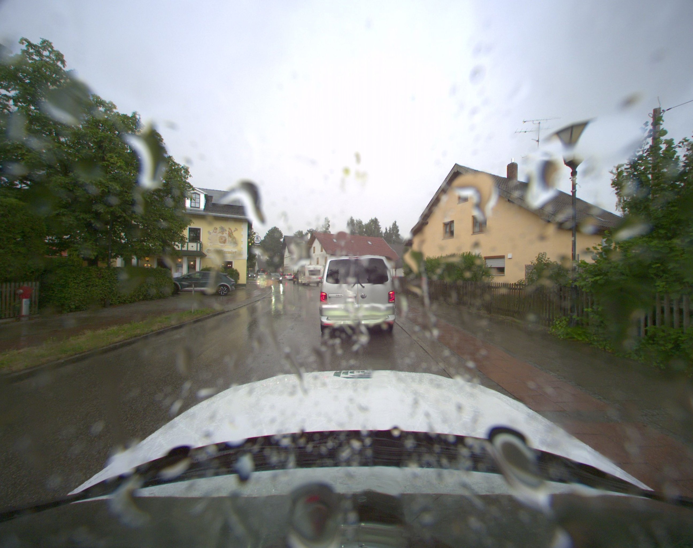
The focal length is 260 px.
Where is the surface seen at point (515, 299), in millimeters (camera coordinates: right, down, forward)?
(4654, 743, 7358)

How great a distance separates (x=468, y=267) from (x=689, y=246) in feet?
19.1

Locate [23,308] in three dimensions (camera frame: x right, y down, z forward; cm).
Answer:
(-969, 104, 767)

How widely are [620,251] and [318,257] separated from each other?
155ft

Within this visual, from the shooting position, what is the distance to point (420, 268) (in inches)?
559

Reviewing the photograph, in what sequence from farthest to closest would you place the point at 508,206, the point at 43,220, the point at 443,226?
the point at 443,226, the point at 508,206, the point at 43,220

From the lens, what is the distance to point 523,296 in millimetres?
7054

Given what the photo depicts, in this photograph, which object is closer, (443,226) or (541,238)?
(541,238)

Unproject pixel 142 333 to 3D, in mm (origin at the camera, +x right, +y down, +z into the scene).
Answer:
(-5320, 1517, 6601)

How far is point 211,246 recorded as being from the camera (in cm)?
2448

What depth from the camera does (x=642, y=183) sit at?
4124mm

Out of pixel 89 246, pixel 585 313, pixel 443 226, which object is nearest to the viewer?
pixel 585 313

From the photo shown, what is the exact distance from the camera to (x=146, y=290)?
1258 centimetres

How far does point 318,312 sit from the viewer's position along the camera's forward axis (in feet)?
19.5

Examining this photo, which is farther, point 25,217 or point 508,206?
point 508,206

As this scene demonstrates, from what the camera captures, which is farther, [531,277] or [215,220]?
[215,220]

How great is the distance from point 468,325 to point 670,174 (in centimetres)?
453

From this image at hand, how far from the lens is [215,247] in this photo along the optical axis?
24.7 metres

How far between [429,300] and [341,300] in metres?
8.27

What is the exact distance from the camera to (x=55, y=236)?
8545 millimetres

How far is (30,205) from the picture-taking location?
7429 millimetres

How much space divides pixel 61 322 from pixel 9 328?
202 cm

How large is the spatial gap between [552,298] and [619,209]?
2246mm
